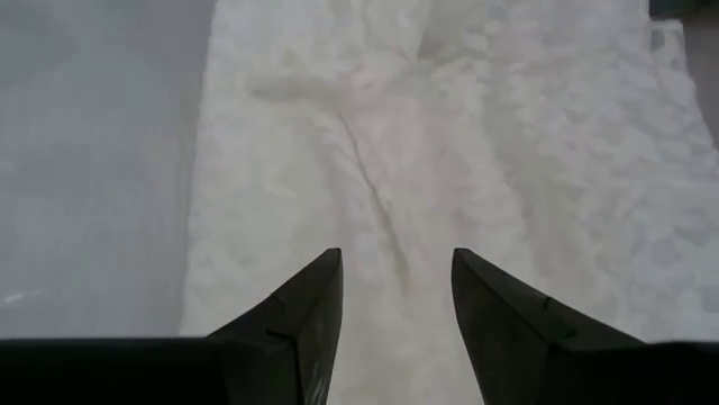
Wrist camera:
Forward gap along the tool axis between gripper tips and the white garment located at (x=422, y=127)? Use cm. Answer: Approx. 13.2 cm.
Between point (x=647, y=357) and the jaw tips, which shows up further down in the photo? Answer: Point (x=647, y=357).
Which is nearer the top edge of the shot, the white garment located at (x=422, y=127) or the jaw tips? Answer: The white garment located at (x=422, y=127).
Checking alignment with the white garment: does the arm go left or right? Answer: Right.
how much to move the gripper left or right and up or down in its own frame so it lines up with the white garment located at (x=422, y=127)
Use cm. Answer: Right 2.6 cm; up 2.1 cm.
